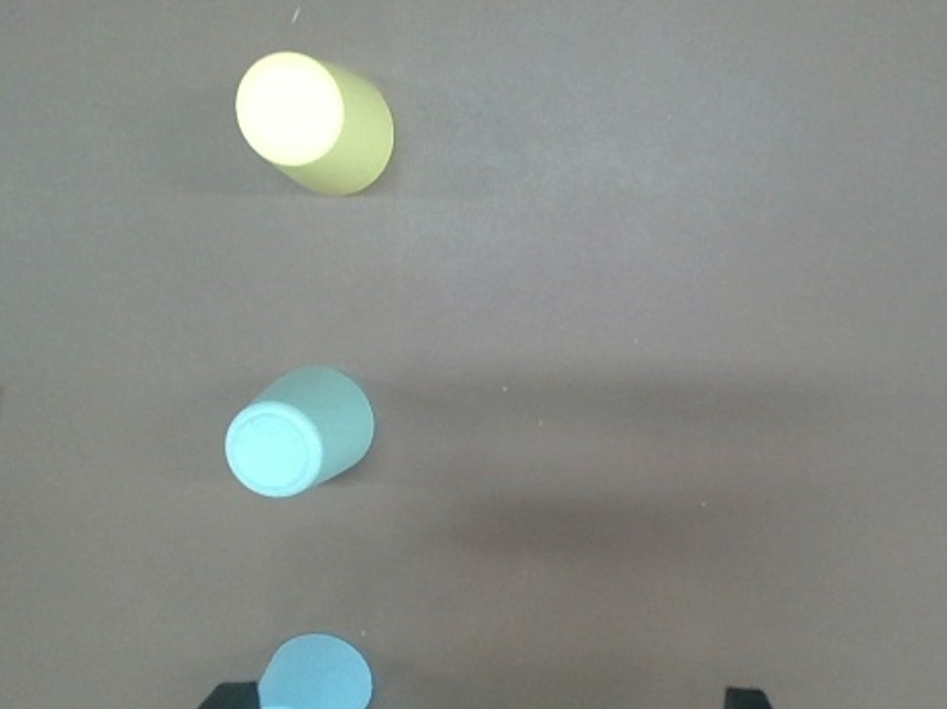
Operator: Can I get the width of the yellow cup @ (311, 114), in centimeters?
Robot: Approximately 6.3 cm
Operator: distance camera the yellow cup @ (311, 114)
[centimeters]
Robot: Approximately 40.6 cm
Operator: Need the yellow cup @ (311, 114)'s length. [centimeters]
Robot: Approximately 9.9 cm
